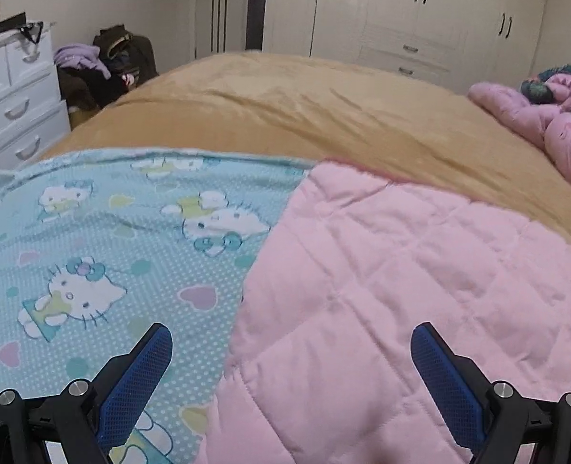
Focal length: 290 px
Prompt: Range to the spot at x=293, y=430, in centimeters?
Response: 13.1 centimeters

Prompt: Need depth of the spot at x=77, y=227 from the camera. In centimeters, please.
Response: 29.5 centimeters

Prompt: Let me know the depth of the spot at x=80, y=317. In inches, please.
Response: 8.5 inches

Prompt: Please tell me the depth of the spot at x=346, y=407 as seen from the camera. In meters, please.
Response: 0.140 meters

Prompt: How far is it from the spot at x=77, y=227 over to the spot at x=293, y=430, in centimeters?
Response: 32.8 centimeters

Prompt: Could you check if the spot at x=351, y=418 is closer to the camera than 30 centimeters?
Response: yes

